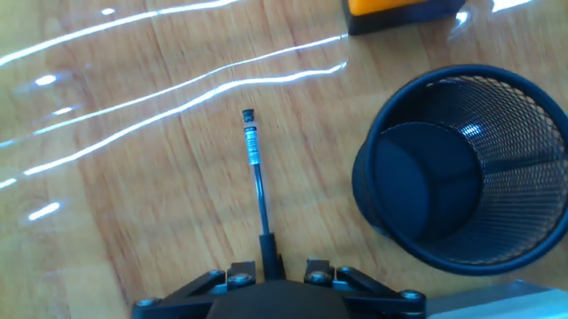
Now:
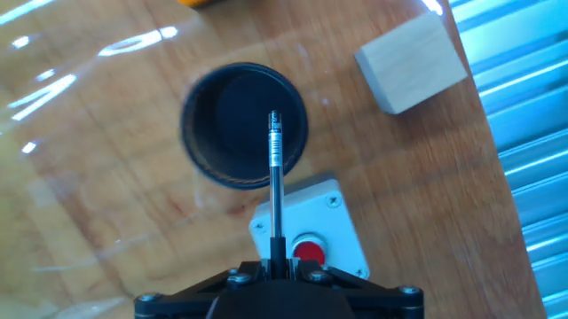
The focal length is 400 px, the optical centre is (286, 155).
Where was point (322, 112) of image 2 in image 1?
hidden
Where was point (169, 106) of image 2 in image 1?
[295, 152]
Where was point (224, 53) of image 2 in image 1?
[382, 92]
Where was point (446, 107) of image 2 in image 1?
out of view
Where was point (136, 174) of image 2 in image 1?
[230, 239]
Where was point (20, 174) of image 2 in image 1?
[69, 217]
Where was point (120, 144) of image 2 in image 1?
[217, 195]
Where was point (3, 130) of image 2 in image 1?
[63, 154]
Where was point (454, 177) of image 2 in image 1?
out of view
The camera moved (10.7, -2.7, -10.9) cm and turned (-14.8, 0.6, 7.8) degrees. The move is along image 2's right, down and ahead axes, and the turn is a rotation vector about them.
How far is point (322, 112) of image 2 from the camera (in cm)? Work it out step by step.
In image 1: hidden, so can't triangulate
Depth by eye ≈ 36.8 cm
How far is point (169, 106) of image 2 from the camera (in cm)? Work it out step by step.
In image 1: (295, 152)
Lens distortion: small
With the camera's turn undone = (295, 152) rotated by (14.8, -0.6, -7.8) degrees = (283, 45)
Disparity in x = 283 − 169 = 114 px
Pixels from centre = 283 − 286 = -3 px
Depth = (focal length × move right − pixels from centre × move ahead) ÷ disparity = (400 × 10.7 − (-3) × (-10.9)) ÷ 114 = (4280 − 32.7) ÷ 114 = 4247.3 ÷ 114 = 37.3 cm
